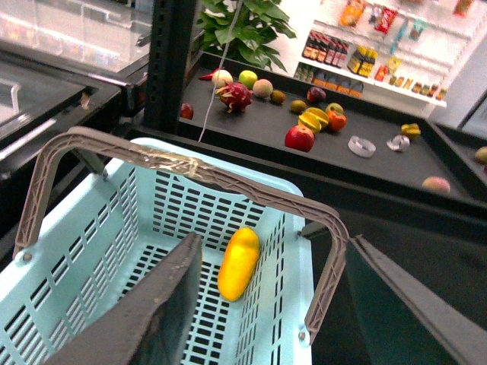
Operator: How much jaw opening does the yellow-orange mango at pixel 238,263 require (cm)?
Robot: About 5.5 cm, judging by the image.
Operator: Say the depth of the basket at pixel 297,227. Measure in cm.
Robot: Close to 42.3 cm.
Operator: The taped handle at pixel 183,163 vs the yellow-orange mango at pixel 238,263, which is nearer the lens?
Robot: Looks like the taped handle.
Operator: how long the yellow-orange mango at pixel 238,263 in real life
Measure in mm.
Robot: It's about 125 mm long.
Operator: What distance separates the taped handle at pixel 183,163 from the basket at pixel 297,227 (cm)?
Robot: 22.9 cm
